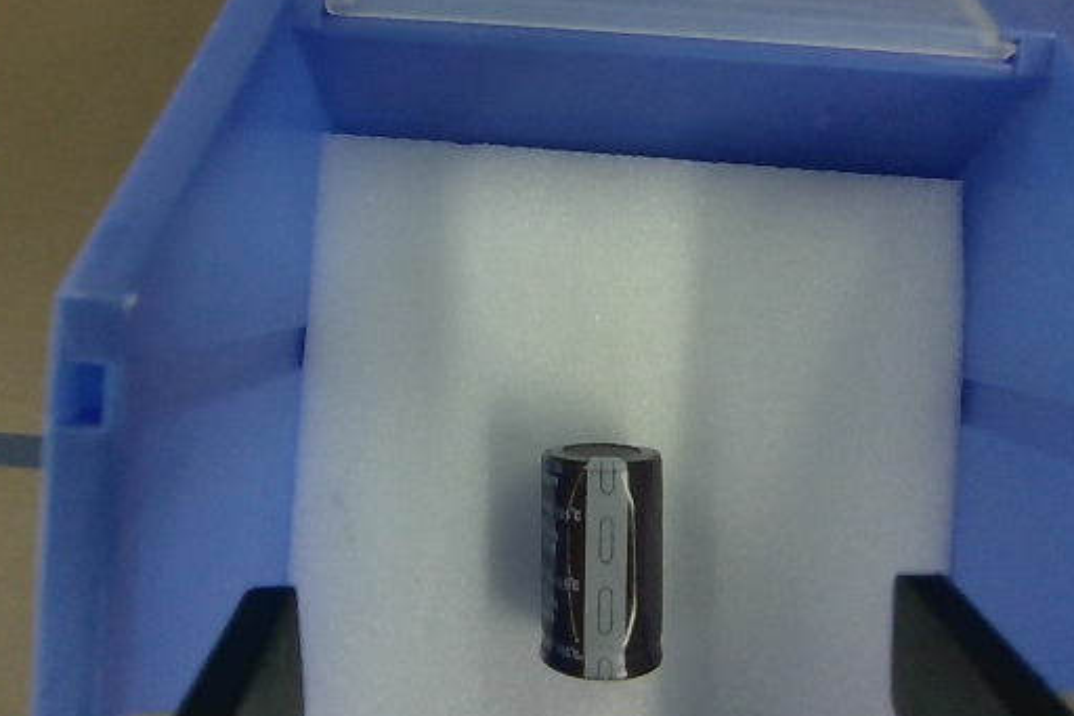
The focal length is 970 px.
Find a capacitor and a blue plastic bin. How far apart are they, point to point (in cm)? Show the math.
Capacitor: pixel (598, 486), depth ≈ 23.7 cm
Blue plastic bin: pixel (980, 76), depth ≈ 22.9 cm
Offset in the image plane ≈ 13.3 cm
Depth offset = 23.7 - 22.9 = 0.8 cm
Distance = √(offset in the image plane² + depth offset²) = √(13.3² + 0.8²) = 13.3 cm
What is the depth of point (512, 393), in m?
0.271
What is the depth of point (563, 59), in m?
0.235
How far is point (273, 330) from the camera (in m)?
0.243
